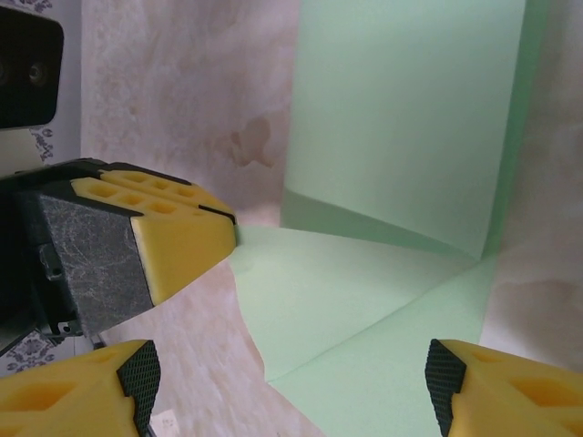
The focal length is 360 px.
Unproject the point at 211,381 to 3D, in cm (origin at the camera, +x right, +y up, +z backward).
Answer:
(-5.5, -11.0, -24.6)

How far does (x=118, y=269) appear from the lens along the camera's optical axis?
0.128m

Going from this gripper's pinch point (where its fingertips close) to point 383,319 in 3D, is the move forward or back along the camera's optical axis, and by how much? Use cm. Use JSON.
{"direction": "forward", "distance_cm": 4.2}

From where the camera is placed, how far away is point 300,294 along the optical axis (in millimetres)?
170

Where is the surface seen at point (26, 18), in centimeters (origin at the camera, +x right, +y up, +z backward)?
(-9.7, 7.5, -13.0)

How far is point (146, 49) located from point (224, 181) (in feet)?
0.642

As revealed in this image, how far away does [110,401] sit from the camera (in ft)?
0.237

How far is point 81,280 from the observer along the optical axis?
0.426ft

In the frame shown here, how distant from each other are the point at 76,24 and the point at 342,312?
26.90 inches

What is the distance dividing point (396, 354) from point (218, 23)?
21.6cm

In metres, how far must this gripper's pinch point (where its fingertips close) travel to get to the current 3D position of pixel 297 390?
0.095

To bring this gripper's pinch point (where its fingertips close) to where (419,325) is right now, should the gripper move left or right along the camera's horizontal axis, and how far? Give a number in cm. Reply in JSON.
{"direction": "right", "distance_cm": 4.4}

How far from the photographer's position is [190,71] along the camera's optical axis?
0.258 metres

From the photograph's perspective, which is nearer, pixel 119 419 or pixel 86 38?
pixel 119 419

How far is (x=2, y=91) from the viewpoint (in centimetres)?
12.9

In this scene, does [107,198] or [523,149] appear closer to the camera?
[523,149]

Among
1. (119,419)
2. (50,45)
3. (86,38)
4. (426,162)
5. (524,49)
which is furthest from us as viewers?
(86,38)

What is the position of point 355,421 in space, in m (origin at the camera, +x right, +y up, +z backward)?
(0.026, -0.083, -0.147)

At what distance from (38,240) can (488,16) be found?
0.168m

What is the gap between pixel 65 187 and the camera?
0.132 m

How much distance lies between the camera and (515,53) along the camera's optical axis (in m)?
0.098

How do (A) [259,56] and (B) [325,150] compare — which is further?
(A) [259,56]

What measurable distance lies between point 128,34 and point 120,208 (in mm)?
329

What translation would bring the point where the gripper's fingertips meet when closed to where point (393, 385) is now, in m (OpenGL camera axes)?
(0.037, -0.025, -0.039)

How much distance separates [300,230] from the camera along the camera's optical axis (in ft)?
0.556

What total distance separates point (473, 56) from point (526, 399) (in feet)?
0.307

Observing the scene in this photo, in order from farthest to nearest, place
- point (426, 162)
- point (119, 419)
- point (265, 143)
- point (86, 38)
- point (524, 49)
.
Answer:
point (86, 38), point (265, 143), point (426, 162), point (524, 49), point (119, 419)
